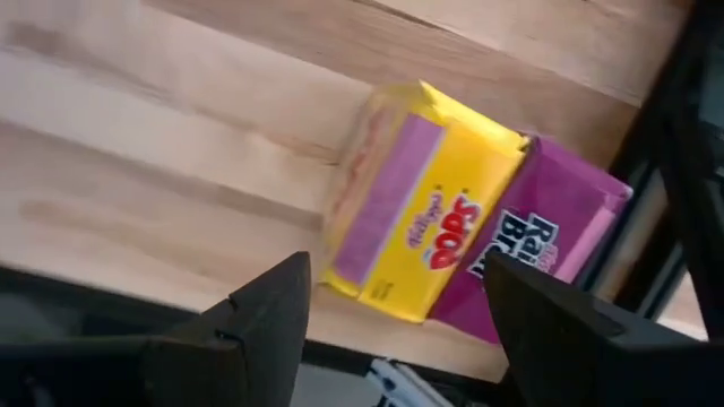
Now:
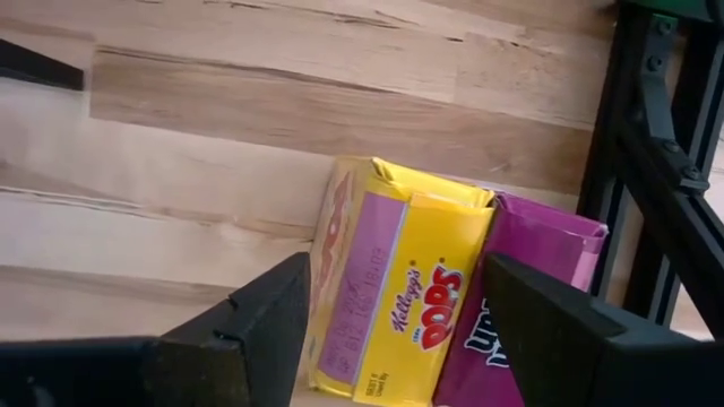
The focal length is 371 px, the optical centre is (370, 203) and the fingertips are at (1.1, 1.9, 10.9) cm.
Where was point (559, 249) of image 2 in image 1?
[579, 201]
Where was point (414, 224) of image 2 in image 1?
[447, 151]
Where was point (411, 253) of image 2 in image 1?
[439, 178]
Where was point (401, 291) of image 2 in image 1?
[421, 210]
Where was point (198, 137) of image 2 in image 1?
[242, 42]
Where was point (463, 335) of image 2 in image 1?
[468, 261]
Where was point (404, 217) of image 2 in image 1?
[439, 142]
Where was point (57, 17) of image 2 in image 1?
out of view
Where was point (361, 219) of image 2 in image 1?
[398, 138]
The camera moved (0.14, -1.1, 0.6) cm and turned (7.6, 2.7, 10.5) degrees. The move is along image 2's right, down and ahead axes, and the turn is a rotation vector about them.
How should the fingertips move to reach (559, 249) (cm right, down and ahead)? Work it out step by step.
In image 1: (579, 201)
Lens distortion: small
With the camera's turn undone = (579, 201) rotated by (-7.6, -2.7, -10.5) degrees = (558, 214)
Parallax in y = 214 − 249 = -35 px
Pixels from centre = 214 − 203 = 11 px
Depth = (focal length × move down − pixels from centre × move ahead) / parallax = (371 × (-1.1) − 11 × 0.6) / (-35) = (-408.1 − 6.6) / (-35) = -414.7 / (-35) = 11.8 cm
Right of the camera = (x − centre x) × depth / focal length = (559 − 370) × 11.8 / 371 = 6.0 cm
Down from the camera = (y − centre y) × depth / focal length = (249 − 203) × 11.8 / 371 = 1.5 cm
Offset = (right, down, depth) − fingertips = (6.0, 1.5, 11.8) − (1.1, 1.9, 10.9) = (4.9, -0.4, 0.9) cm
Between the fingers? no
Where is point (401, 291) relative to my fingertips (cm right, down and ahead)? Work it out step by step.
In image 1: (421, 210)
Lens distortion: small
With the camera's turn undone = (421, 210) rotated by (-7.6, -2.7, -10.5) degrees = (409, 251)
Parallax in y = 251 − 291 = -40 px
Pixels from centre = 251 − 203 = 48 px
Depth = (focal length × move down − pixels from centre × move ahead) / parallax = (371 × (-1.1) − 48 × 0.6) / (-40) = (-408.1 − 28.8) / (-40) = -436.9 / (-40) = 10.9 cm
Right of the camera = (x − centre x) × depth / focal length = (401 − 370) × 10.9 / 371 = 0.9 cm
Down from the camera = (y − centre y) × depth / focal length = (291 − 203) × 10.9 / 371 = 2.6 cm
Offset = (right, down, depth) − fingertips = (0.9, 2.6, 10.9) − (1.1, 1.9, 10.9) = (-0.2, 0.7, 0.0) cm
Between the fingers? yes
